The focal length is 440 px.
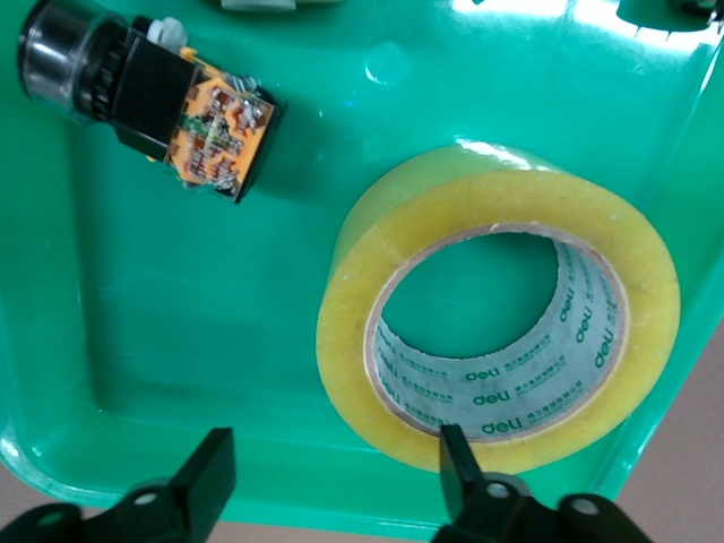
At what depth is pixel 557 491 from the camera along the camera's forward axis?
0.688 ft

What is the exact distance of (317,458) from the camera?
0.686 ft

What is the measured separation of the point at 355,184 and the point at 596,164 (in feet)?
0.289

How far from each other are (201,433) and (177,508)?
0.333ft

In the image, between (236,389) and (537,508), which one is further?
(236,389)

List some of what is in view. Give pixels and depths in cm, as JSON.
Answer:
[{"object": "tape", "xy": [373, 261], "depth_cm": 12.2}, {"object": "green tray", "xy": [171, 317], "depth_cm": 18.3}]

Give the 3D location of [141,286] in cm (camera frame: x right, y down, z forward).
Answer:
(-9.1, 0.4, 17.7)

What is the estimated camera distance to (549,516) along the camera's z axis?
10.6 cm

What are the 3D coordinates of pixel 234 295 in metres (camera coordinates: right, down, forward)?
(-0.054, 0.008, 0.179)

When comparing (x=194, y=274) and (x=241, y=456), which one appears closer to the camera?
(x=194, y=274)

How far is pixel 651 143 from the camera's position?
0.510ft

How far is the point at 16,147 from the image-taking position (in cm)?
13.8

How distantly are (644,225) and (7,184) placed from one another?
7.58 inches

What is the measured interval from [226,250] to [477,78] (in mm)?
111

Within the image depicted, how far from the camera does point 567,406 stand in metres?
0.151

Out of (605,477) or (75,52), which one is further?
(605,477)

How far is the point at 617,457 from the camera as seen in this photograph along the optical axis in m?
0.186

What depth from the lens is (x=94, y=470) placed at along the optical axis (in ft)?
0.620
